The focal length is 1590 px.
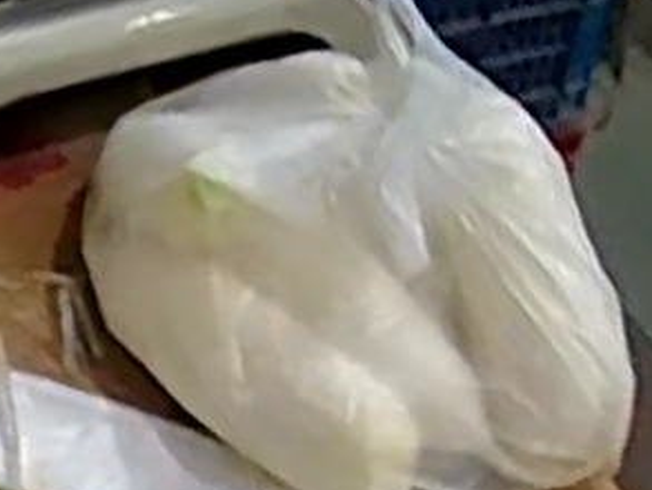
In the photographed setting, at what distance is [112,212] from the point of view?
0.718m

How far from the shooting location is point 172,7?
859mm

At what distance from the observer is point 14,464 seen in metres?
0.675

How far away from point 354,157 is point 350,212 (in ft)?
0.086

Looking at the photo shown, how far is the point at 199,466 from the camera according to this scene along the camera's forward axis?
690mm

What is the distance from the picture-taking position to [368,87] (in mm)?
727

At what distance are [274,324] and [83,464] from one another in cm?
10.2

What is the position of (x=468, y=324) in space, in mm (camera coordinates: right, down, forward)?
(62, 35, 703)

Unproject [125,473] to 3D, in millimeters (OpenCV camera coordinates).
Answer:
(-86, 98, 679)

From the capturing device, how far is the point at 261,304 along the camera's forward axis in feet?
2.238

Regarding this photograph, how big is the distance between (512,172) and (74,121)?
0.896 feet

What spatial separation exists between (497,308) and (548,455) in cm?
6.7

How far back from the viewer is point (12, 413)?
0.695m

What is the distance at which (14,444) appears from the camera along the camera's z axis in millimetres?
682

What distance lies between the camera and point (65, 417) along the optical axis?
2.287ft

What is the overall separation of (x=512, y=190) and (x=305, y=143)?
96mm

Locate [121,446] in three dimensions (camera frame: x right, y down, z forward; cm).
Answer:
(-9.0, 8.8, 69.1)

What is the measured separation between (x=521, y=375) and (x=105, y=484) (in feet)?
0.608
